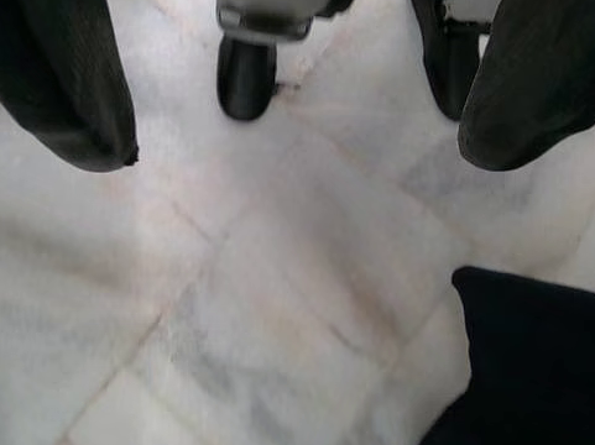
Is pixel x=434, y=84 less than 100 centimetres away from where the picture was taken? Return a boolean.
true
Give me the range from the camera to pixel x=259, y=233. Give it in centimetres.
approximately 61.0 centimetres
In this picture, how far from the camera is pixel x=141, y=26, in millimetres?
approximately 581 millimetres
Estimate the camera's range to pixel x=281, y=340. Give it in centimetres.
approximately 61.8 centimetres
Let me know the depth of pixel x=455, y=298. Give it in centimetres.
approximately 63.8 centimetres
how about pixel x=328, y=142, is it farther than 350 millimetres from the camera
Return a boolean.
true
